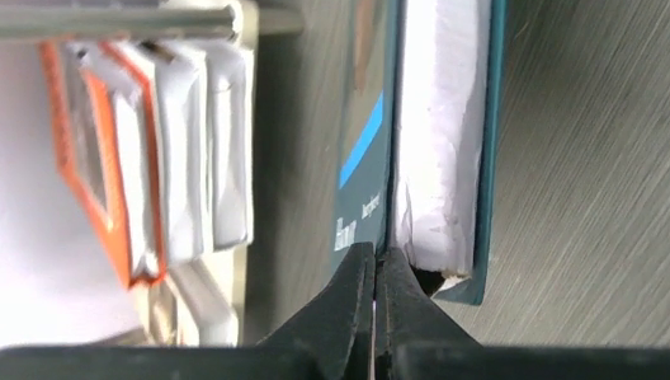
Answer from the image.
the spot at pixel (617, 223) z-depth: 27.9 centimeters
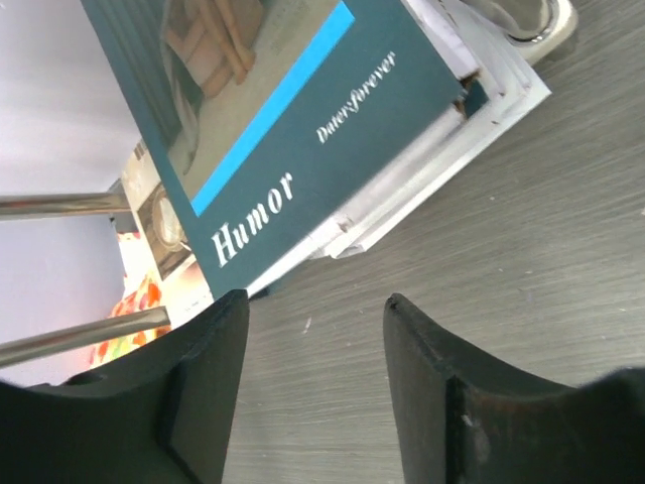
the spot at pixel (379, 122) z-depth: 16.8 centimeters
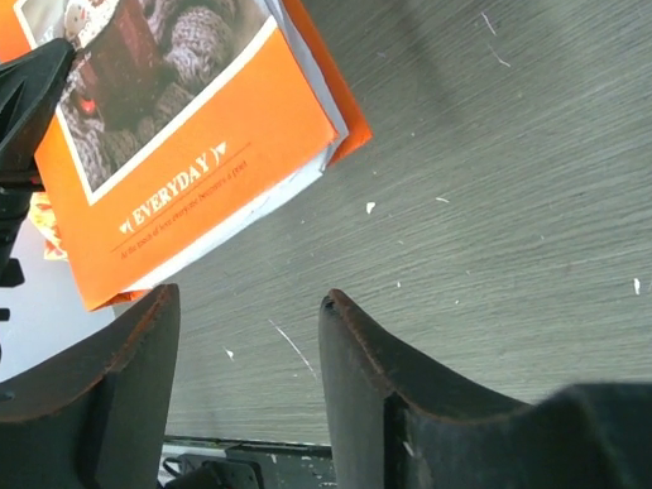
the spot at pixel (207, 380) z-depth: 67.0 centimeters
